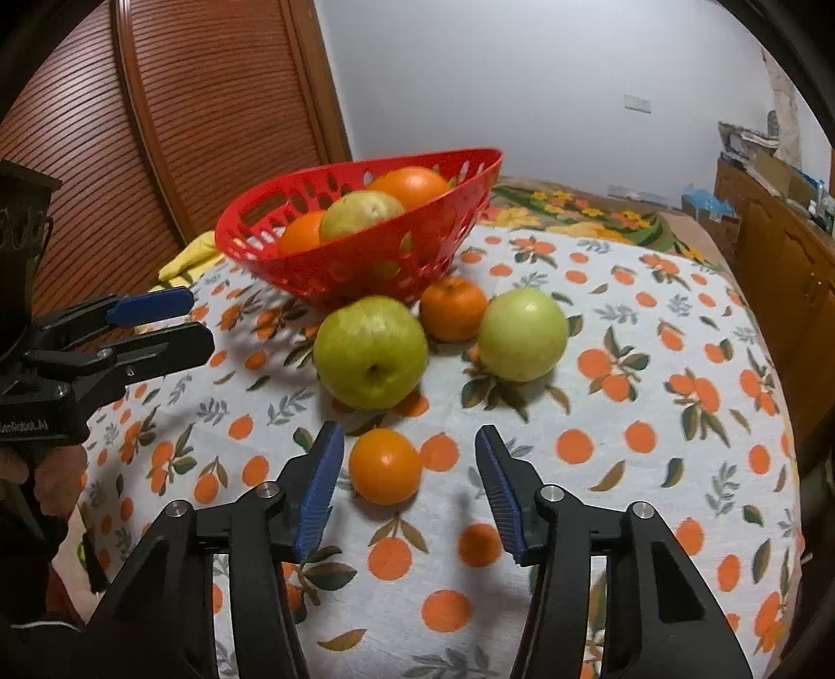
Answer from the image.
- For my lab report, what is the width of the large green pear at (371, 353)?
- 6.1 centimeters
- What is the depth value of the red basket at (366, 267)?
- 17.9 centimeters
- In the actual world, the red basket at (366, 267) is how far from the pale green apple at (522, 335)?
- 9.4 centimeters
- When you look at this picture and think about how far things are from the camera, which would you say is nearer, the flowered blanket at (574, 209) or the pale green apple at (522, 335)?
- the pale green apple
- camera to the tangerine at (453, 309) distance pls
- 19.8 centimeters
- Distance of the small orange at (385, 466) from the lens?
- 13.1 centimeters
